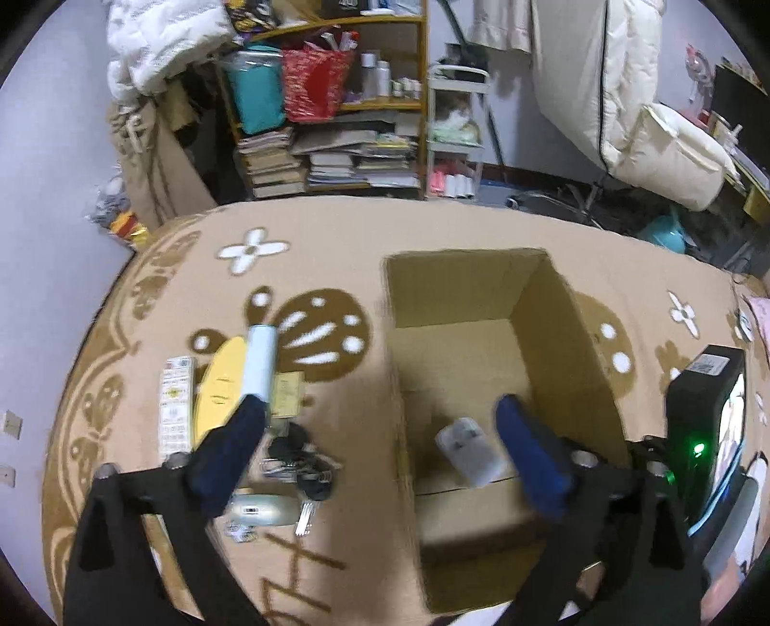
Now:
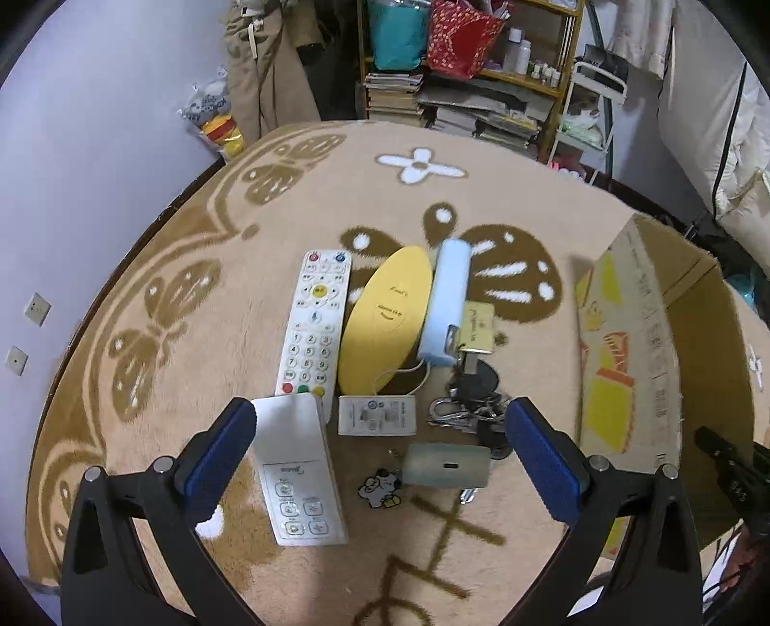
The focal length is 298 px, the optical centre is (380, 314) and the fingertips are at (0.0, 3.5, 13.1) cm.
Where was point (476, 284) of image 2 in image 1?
[287, 357]
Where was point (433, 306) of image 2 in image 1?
[242, 390]
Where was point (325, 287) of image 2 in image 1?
[176, 389]
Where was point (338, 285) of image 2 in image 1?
[183, 385]
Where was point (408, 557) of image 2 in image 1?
[275, 579]
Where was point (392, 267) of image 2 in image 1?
[220, 360]
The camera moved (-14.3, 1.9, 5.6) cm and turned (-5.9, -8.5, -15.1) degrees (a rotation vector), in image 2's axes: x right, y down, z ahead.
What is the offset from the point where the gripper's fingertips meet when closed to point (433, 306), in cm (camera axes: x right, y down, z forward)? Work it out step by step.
Match in image 1: (242, 390)
Lens distortion: too large to triangulate
Estimated depth ≈ 22.6 cm
Right of the camera = (x − centre x) × depth / focal length = (433 − 380) × 22.6 / 298 = 4.0 cm
Down from the camera = (y − centre y) × depth / focal length = (306 − 314) × 22.6 / 298 = -0.6 cm
Offset = (right, down, depth) − fingertips = (4.0, -0.6, 22.6) − (0.0, 3.5, 13.1) = (4.0, -4.1, 9.5) cm
Between the fingers? no
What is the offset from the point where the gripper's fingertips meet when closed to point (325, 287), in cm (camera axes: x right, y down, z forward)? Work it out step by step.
Match in image 1: (176, 389)
Lens distortion: too large to triangulate
Estimated depth ≈ 23.5 cm
Right of the camera = (x − centre x) × depth / focal length = (325 − 380) × 23.5 / 298 = -4.3 cm
Down from the camera = (y − centre y) × depth / focal length = (287 − 314) × 23.5 / 298 = -2.1 cm
Offset = (right, down, depth) − fingertips = (-4.3, -2.1, 23.5) − (0.0, 3.5, 13.1) = (-4.3, -5.6, 10.4) cm
Between the fingers? no
